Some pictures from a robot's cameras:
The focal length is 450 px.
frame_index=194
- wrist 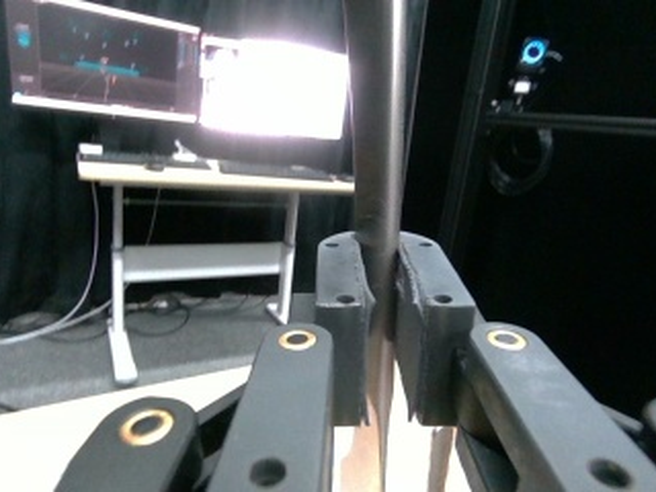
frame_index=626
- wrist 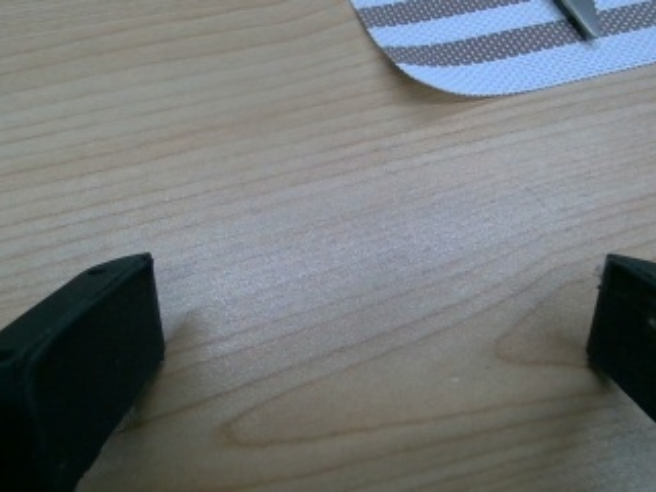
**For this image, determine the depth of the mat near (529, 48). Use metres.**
0.14 meters

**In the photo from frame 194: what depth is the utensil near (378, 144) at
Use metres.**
0.09 meters

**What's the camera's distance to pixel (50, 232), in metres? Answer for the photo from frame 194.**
1.77 meters

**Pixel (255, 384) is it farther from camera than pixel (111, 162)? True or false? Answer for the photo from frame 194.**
False

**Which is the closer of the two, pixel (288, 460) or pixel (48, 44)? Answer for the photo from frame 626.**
Pixel (288, 460)

